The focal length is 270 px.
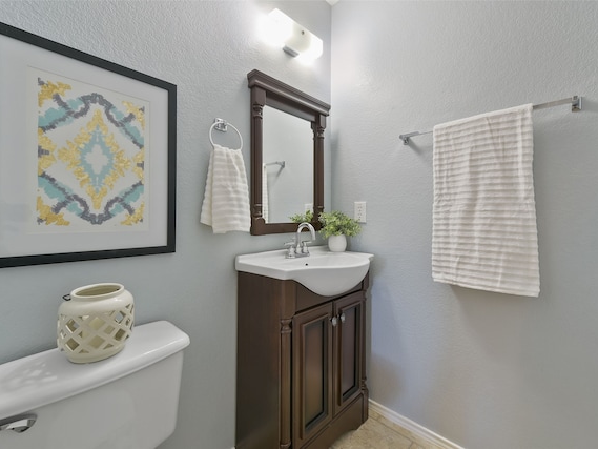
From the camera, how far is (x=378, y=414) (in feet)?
5.14

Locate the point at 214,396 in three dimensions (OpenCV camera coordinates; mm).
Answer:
(-386, 791, 1223)

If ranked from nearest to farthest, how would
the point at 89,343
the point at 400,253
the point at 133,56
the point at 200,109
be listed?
the point at 89,343, the point at 133,56, the point at 200,109, the point at 400,253

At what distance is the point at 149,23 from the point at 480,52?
1426 mm

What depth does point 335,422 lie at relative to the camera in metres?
1.33

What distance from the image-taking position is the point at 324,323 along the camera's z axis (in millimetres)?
1262

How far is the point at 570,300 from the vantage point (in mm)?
1019

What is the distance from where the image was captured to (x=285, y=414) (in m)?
1.10

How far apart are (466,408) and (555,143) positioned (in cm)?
124

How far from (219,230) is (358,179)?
3.05ft

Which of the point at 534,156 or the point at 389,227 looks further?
the point at 389,227

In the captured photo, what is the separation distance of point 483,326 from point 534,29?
127cm

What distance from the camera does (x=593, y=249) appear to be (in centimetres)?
98

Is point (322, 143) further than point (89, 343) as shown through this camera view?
Yes

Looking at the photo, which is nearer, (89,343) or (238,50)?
(89,343)

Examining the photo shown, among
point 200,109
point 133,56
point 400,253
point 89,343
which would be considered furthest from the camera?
point 400,253

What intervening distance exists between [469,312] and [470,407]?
0.45 metres

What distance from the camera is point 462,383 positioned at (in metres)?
1.28

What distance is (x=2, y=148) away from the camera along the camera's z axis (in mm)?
760

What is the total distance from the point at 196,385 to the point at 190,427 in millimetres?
173

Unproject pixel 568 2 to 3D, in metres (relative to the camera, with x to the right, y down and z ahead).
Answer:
(1.03, -0.85, 1.01)

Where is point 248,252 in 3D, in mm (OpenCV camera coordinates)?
(-257, 144, 1359)

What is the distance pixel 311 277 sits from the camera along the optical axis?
1.12m
